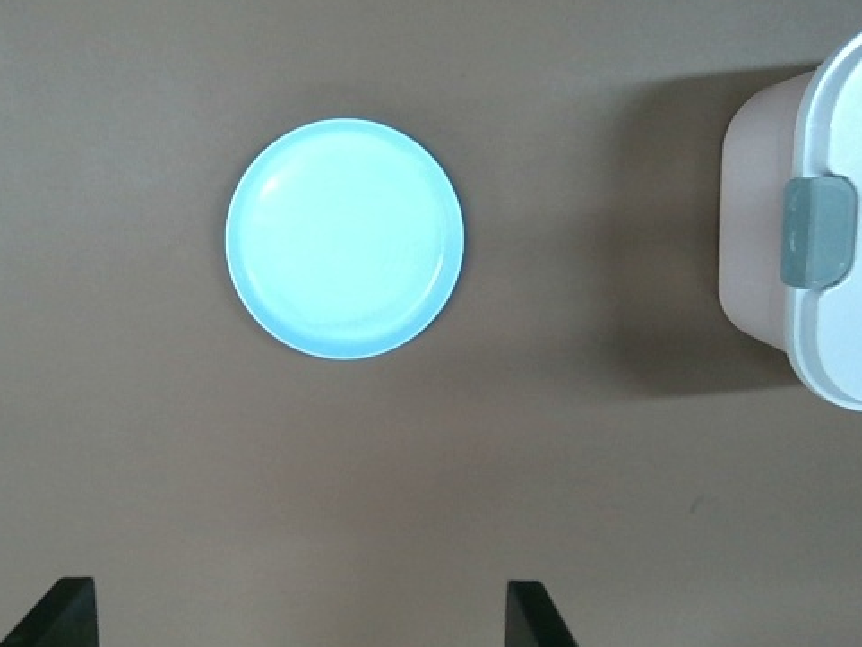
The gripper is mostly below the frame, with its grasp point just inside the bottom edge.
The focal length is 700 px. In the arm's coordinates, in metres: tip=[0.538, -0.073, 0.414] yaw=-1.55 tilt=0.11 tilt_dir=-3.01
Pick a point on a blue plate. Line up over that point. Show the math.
Blue plate: pixel (344, 215)
Going straight down, the gripper lands at: (325, 332)
Error right in the picture ≈ 0.017 m
Error up in the picture ≈ 0.094 m
Picture right, in the arm's axes = (cos(yaw), sin(yaw)) = (cos(-1.55), sin(-1.55)) = (0.021, -1.000)
Picture up, in the arm's axes = (-sin(yaw), cos(yaw)) = (1.000, 0.021)
Move = error right × picture right + error up × picture up = 0.017 × (0.021, -1.000) + 0.094 × (1.000, 0.021) = (0.094, -0.015) m
Goal = tip + move = (0.538, -0.073) + (0.094, -0.015) = (0.632, -0.088) m
Distance to move = √(0.094² + (-0.015)²) = 0.095 m
Lined up to begin with (within 0.02 m)? 0.095 ≥ 0.02, so no
